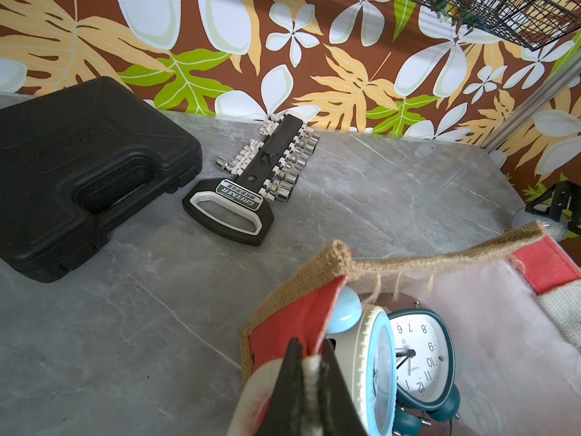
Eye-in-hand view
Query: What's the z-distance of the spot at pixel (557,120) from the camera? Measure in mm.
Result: 606
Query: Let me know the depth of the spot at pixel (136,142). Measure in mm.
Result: 333
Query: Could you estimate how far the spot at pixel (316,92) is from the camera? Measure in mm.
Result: 523
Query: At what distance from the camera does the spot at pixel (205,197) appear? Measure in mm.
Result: 381
